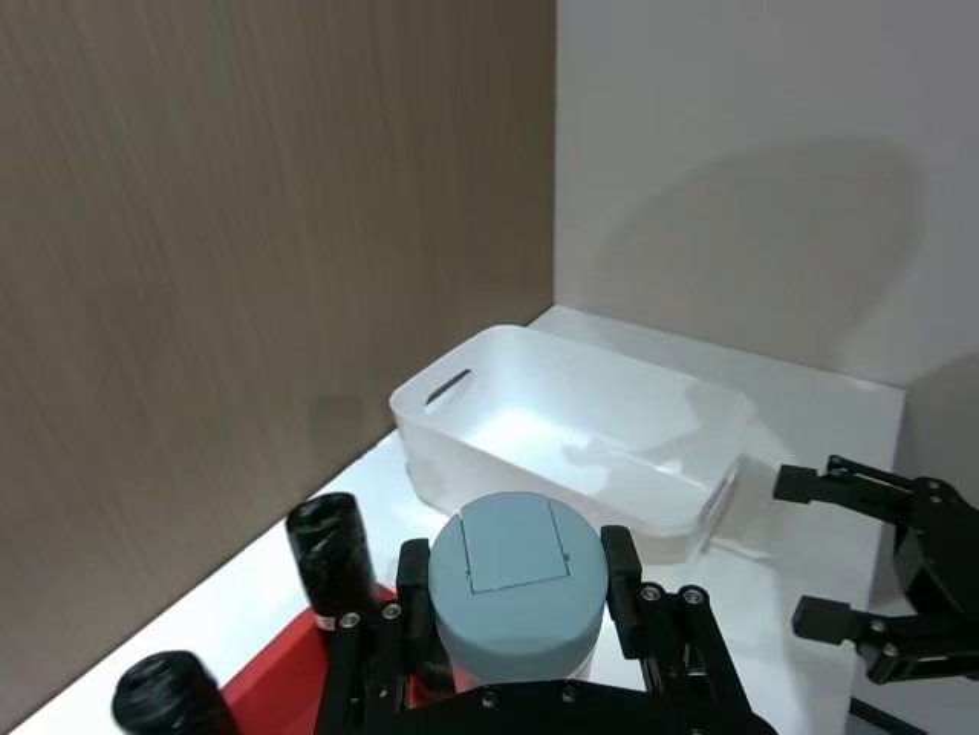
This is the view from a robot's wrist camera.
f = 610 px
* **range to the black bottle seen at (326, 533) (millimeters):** 368
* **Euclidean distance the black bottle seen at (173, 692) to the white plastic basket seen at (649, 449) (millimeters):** 480
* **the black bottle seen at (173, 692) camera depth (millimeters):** 296
